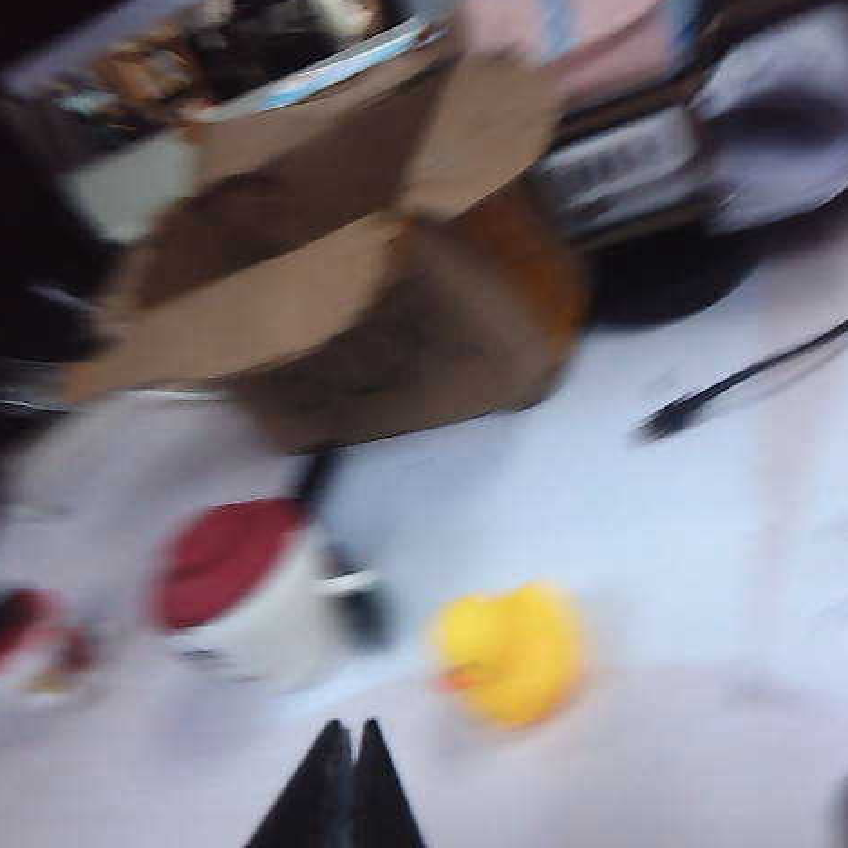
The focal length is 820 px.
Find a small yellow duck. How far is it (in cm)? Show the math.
Position in the image: (514, 655)
Edge pixels: (439, 673), (584, 644)
Size in the image = sqrt((584 - 439)**2 + (673 - 644)**2) = 148 px
Real size ~ 5.2 cm
Distance = focal length * real size / size in the image = 820 * 5.2 / 148 = 28.8 cm
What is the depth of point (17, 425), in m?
0.772
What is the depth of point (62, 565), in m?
0.523
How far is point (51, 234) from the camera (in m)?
0.643
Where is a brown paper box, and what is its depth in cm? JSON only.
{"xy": [373, 297], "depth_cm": 32.3}
